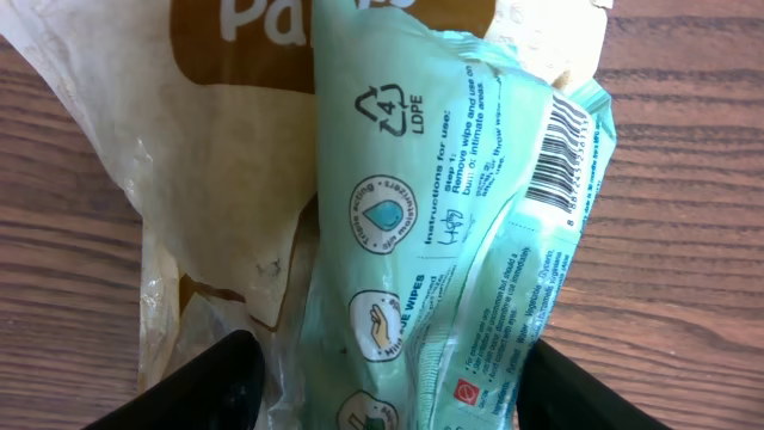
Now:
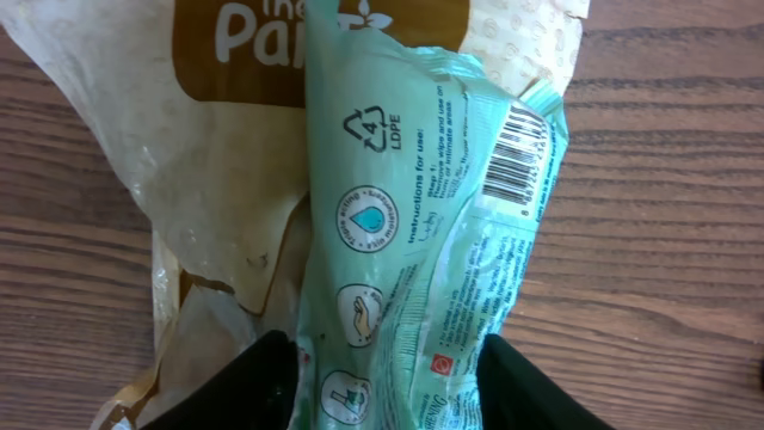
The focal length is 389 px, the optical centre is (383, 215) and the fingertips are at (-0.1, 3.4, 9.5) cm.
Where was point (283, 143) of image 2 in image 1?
[294, 133]
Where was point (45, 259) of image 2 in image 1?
[30, 255]
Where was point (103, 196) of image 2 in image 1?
[99, 183]
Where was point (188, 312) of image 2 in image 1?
[190, 324]
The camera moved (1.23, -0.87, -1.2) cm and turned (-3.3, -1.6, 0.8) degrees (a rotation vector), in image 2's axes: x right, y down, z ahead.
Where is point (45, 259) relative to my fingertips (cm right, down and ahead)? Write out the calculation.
In image 1: (30, 255)
Lens distortion: small
Without the rotation = (30, 255) rotated by (3.3, 1.6, -0.8) degrees = (51, 236)
Shift in y = 236 - 259 = -23 px
Pixels from centre = 236 - 215 = 21 px
Depth = (focal length * move down - pixels from centre * move ahead) / shift = (389 * (-0.87) - 21 * (-1.2)) / (-23) = (-338.43 - (-25.2)) / (-23) = -313.23 / (-23) = 13.6 cm
Right of the camera ≈ -12.0 cm
Down from the camera ≈ 1.6 cm
Offset = (right, down, depth) - fingertips = (-12.0, 1.6, 13.6) - (-0.1, 3.4, 9.5) = (-11.9, -1.8, 4.1) cm
If I closed now, would that point be between the fingertips? no
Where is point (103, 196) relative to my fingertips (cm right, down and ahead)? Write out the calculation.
In image 1: (99, 183)
Lens distortion: small
Without the rotation = (99, 183) rotated by (3.3, 1.6, -0.8) degrees = (113, 165)
Shift in y = 165 - 196 = -31 px
Pixels from centre = 165 - 215 = -50 px
Depth = (focal length * move down - pixels from centre * move ahead) / shift = (389 * (-0.87) - (-50) * (-1.2)) / (-31) = (-338.43 - 60) / (-31) = -398.43 / (-31) = 12.9 cm
Right of the camera = (x - centre x) * depth / focal length = (103 - 383) * 12.9 / 389 = -9.3 cm
Down from the camera = (y - centre y) * depth / focal length = (196 - 215) * 12.9 / 389 = -0.6 cm
Offset = (right, down, depth) - fingertips = (-9.3, -0.6, 12.9) - (-0.1, 3.4, 9.5) = (-9.2, -4.0, 3.4) cm
If I closed now, would that point be between the fingertips? no
